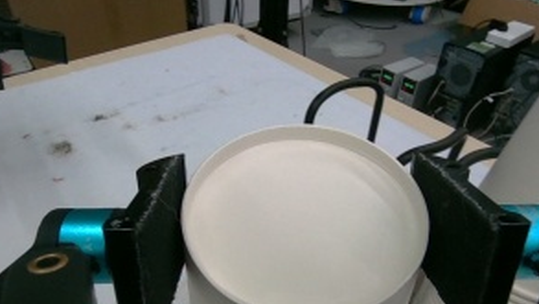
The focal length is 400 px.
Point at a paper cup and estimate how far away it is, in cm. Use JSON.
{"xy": [306, 225], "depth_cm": 8.9}
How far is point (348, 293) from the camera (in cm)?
7.9
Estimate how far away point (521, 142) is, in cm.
17.0
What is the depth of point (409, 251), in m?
0.09
